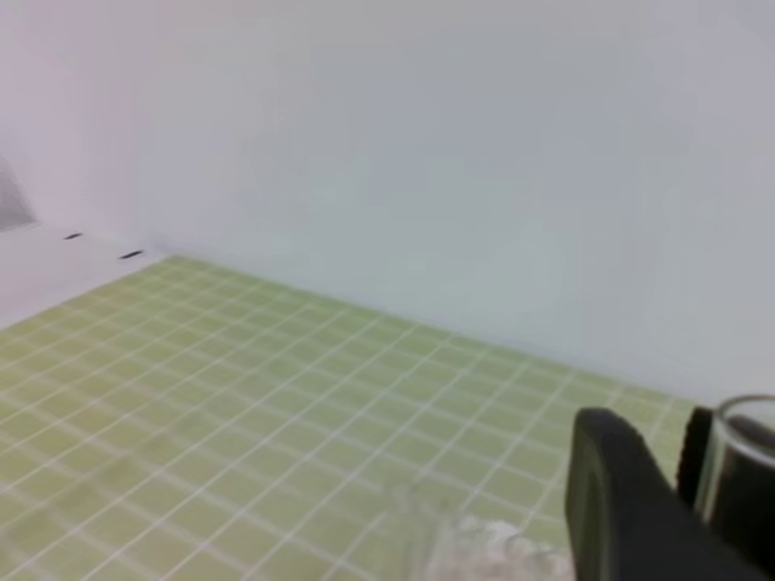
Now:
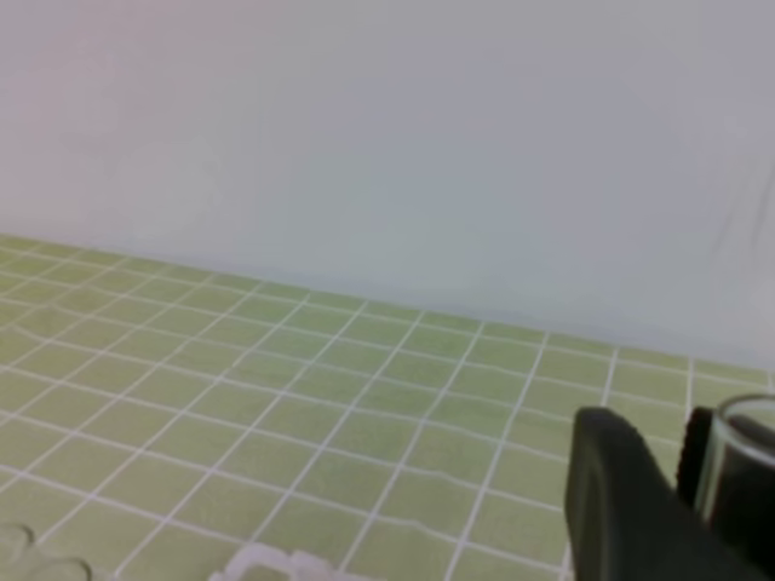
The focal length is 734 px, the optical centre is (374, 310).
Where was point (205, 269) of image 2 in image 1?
[409, 320]
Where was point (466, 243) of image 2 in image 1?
[614, 322]
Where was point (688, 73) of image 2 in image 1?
out of view
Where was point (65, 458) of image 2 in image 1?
[334, 450]
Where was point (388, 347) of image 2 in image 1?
[548, 395]
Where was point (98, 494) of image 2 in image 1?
[358, 475]
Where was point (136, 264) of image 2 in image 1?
[358, 312]
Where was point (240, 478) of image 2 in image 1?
[447, 477]
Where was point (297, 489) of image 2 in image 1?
[485, 488]
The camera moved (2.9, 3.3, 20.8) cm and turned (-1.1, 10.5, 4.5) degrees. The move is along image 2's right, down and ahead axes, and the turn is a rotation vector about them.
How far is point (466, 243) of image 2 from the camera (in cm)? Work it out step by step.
Same point in image 1: (614, 322)
Lens distortion: small
Without the rotation = (614, 322) rotated by (1.1, -10.5, -4.5) degrees = (472, 295)
Shift in y = 295 - 243 = 52 px
Pixels from centre = 295 - 310 = -15 px
Depth = (focal length · move down - pixels from centre · move ahead) / shift = (734 · 3.3 - (-15) · 20.8) / 52 = (2422.2 - (-312)) / 52 = 2734.2 / 52 = 52.6 cm
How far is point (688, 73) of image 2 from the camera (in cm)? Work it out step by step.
Same point in image 1: out of view, so can't triangulate
Depth ≈ 43.0 cm
